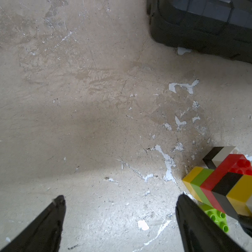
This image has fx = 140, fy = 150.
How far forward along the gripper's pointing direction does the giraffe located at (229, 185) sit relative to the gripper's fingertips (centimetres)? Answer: Still 4.2 cm.
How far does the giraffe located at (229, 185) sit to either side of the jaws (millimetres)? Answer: 110 mm right, approximately.
